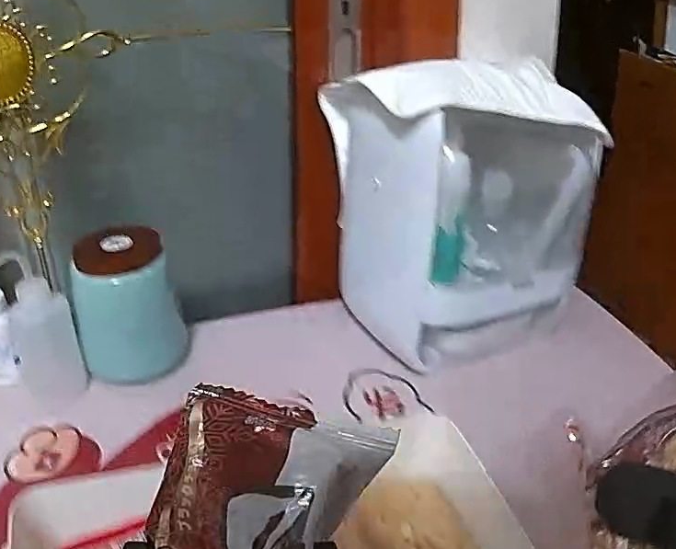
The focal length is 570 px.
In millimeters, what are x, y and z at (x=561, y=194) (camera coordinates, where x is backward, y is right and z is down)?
(-560, 234, -93)

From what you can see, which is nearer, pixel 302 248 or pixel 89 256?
pixel 89 256

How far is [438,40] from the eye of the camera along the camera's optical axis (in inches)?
23.36

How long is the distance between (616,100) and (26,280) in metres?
2.178

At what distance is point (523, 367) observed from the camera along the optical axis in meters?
0.603

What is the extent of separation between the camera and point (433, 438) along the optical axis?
396 millimetres

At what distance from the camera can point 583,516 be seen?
1.399 feet

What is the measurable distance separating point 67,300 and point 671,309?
200.1cm

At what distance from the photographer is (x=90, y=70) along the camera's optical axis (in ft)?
1.617

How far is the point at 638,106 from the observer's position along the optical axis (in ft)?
6.138

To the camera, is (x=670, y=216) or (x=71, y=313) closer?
(x=71, y=313)

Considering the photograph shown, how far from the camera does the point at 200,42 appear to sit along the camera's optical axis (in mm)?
529

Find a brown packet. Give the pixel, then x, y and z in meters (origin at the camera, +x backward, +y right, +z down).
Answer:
(234, 531), at (-0.109, -0.021, 0.053)

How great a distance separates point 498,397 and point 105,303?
1.286 feet

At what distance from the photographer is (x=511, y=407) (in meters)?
0.541

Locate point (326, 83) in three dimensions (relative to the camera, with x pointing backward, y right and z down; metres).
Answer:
(-0.586, -0.004, -0.206)

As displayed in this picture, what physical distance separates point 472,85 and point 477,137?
0.048 metres

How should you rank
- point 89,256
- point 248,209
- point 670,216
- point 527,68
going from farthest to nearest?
point 670,216 → point 248,209 → point 527,68 → point 89,256

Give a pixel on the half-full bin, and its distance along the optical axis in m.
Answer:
(32,531), 0.298 m
